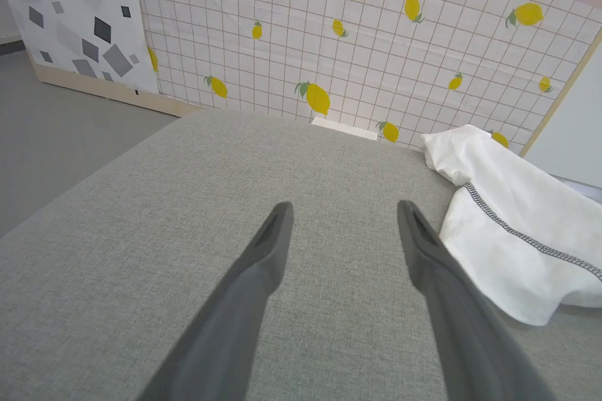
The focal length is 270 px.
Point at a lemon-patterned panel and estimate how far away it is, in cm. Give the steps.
Position in the image: (369, 55)
Edges: (157, 76), (570, 76)
Size in the image = 570 − 157 = 413 px
Real size ≈ 130.6 cm
Depth = focal length × real size ÷ size in the image = 270 × 130.6 ÷ 413 = 85.4 cm
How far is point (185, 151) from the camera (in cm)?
31.4
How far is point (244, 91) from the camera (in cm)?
93.7
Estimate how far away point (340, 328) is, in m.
0.183
